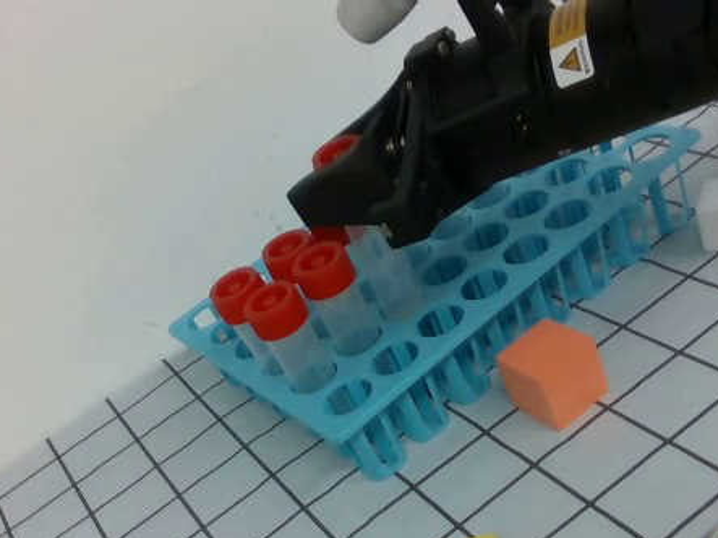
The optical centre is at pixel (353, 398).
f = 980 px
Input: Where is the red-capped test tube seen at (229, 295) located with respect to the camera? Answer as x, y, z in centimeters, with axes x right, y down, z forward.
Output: (-6.5, -5.4, 51.8)
